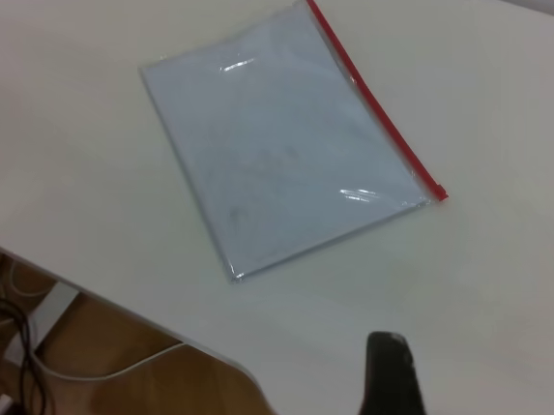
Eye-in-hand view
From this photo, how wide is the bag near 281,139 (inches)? 8.9 in
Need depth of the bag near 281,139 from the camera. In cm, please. 63.6 cm
